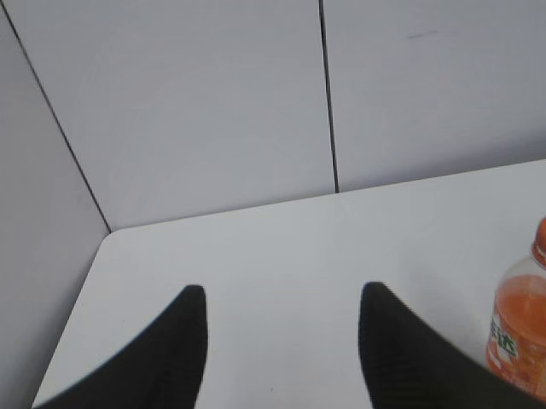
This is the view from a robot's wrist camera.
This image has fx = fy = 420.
Q1. Suppose a robot must pull the bottle near x=516, y=344, not push it, so it lines up with the image centre. Which side of the bottle near x=516, y=344 should the gripper hold, right or left?
A1. left

Q2. To protect a centred gripper from the bottle near x=516, y=344, on which side should a bumper pad go, right or left?
A2. right

